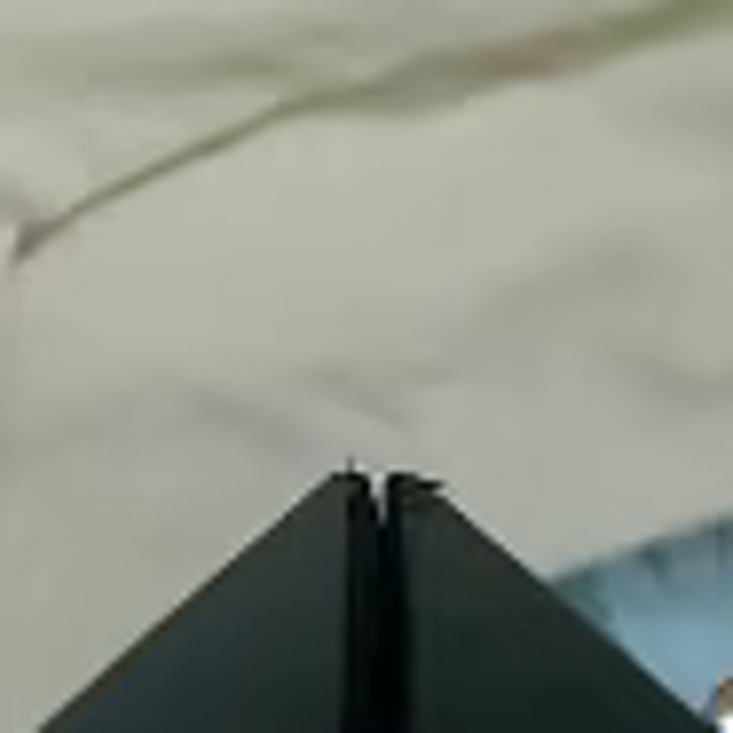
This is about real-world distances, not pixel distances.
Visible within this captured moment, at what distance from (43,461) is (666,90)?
0.472 feet

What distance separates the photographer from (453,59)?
338mm

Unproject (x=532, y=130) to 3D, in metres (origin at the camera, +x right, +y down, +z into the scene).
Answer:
(0.030, -0.044, 0.347)

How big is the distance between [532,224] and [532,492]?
0.05m

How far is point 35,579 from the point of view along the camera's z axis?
0.30 metres

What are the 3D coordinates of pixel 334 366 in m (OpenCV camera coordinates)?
(-0.005, 0.000, 0.325)

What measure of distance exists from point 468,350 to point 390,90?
49mm

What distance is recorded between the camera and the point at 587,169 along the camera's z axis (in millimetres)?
354

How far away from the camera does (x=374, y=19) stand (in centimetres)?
32.9

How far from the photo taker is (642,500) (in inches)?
14.24

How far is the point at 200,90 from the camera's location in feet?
1.02

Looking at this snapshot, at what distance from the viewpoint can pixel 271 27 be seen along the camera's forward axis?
31.8 cm

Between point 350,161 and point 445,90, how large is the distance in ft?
0.08

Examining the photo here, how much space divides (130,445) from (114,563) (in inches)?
0.74

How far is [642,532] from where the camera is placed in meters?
0.36

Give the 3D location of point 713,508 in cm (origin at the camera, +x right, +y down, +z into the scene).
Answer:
(6.8, 2.8, 37.1)

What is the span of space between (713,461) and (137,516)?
0.12 metres

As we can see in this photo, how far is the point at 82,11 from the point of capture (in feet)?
0.98
